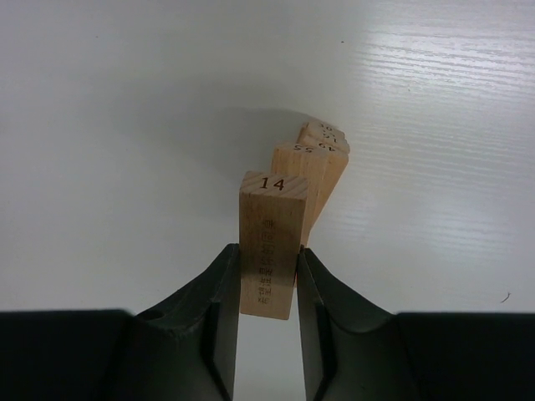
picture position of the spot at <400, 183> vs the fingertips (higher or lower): higher
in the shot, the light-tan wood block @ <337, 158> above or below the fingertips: above
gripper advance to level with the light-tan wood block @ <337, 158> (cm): 4.0
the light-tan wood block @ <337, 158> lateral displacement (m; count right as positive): 0.034
